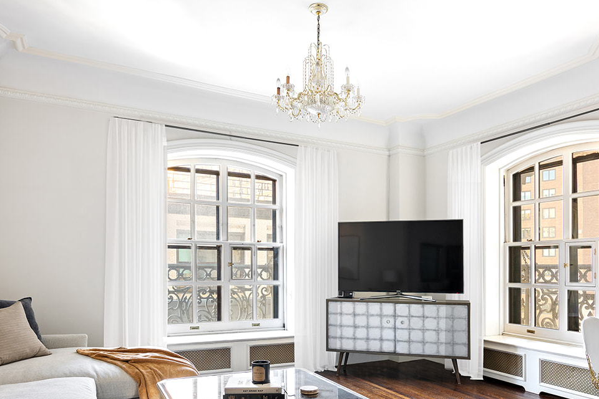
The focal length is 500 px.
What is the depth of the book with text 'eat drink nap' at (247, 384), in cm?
251.4
